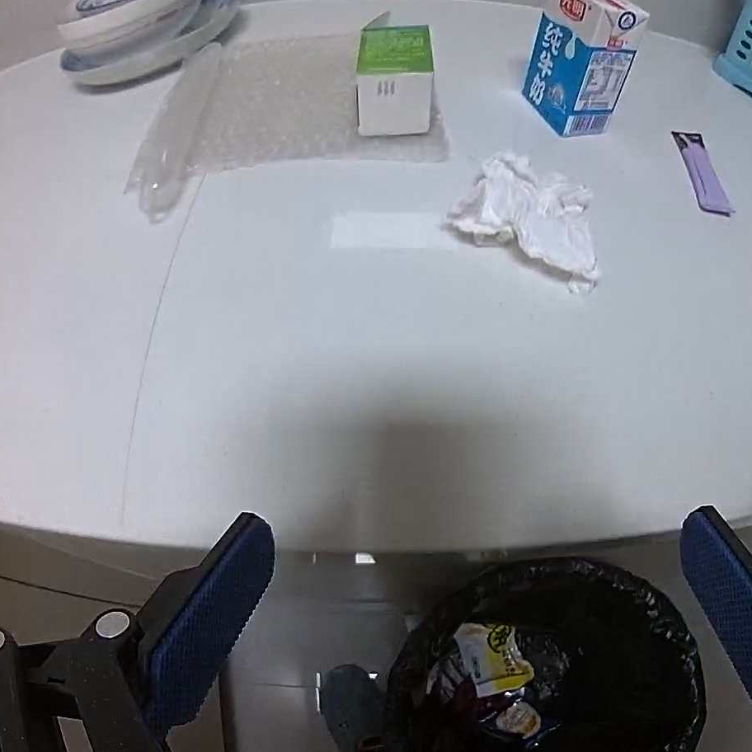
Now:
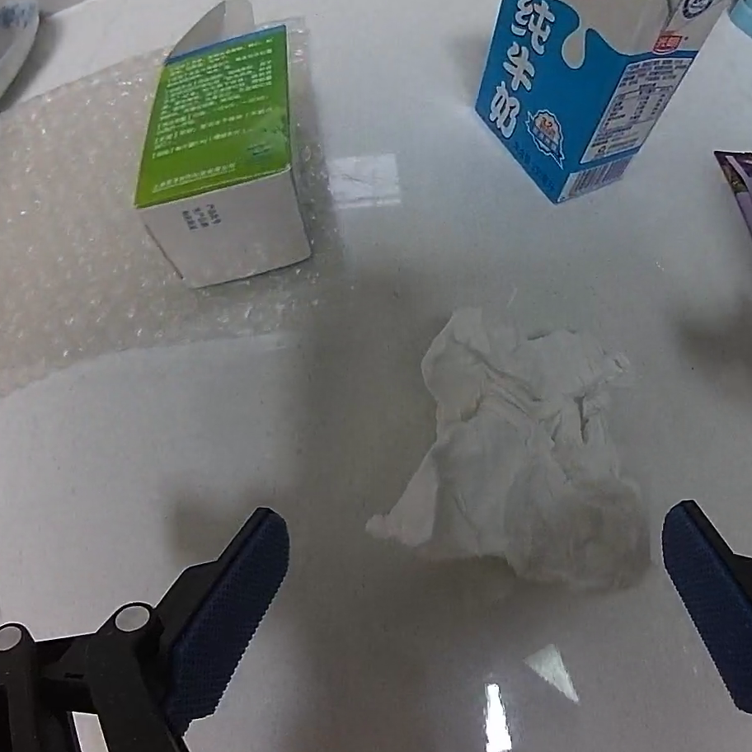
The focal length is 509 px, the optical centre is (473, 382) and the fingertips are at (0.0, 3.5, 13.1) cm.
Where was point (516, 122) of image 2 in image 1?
[543, 95]
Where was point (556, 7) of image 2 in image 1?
[563, 29]
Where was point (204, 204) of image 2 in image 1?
[390, 80]
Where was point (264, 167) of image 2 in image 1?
[422, 72]
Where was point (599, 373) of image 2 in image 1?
[573, 189]
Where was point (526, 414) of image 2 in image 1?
[532, 191]
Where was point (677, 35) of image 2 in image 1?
[619, 40]
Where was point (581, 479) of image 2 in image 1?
[560, 223]
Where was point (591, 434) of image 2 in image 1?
[567, 211]
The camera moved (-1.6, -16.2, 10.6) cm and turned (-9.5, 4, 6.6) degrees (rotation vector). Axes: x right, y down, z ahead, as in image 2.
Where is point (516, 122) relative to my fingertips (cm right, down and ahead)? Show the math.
In image 1: (543, 95)
Lens distortion: too large to triangulate
Depth by eye ≈ 18.8 cm
Right of the camera ≈ 1.7 cm
Down from the camera ≈ -10.6 cm
Offset = (right, down, depth) - fingertips = (1.7, -10.6, 18.8) - (0.0, 3.5, 13.1) = (1.7, -14.1, 5.7) cm
Between the fingers? no
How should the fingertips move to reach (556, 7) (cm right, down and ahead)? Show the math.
In image 1: (563, 29)
Lens distortion: too large to triangulate
Depth by eye ≈ 13.5 cm
Right of the camera ≈ 2.8 cm
Down from the camera ≈ -12.6 cm
Offset = (right, down, depth) - fingertips = (2.8, -12.6, 13.5) - (0.0, 3.5, 13.1) = (2.8, -16.1, 0.4) cm
Between the fingers? no
